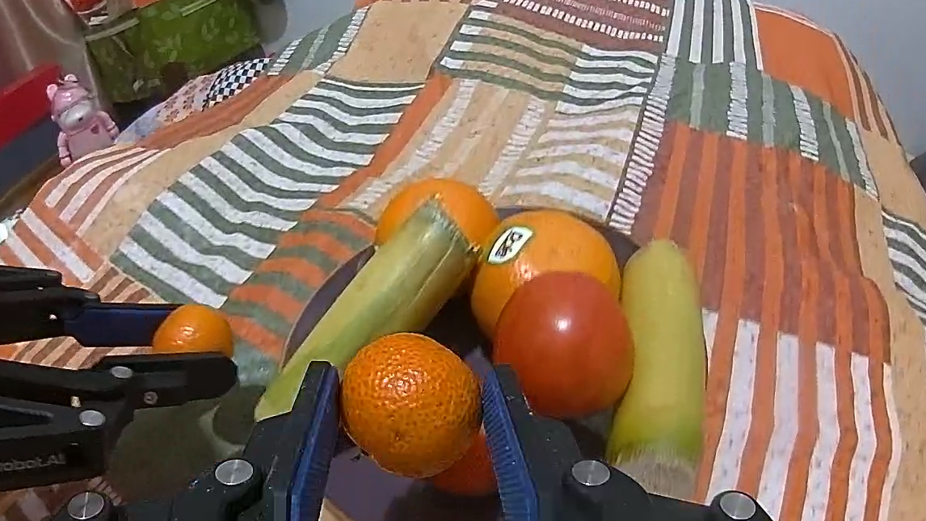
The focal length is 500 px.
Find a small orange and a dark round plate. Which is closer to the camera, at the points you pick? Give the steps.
Small orange: pixel (410, 399), depth ≈ 11.0 cm
Dark round plate: pixel (401, 512), depth ≈ 17.3 cm
Comparison: 11.0 < 17.3
Answer: small orange
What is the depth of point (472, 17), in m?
0.46
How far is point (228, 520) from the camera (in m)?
0.07
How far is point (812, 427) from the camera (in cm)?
15.7
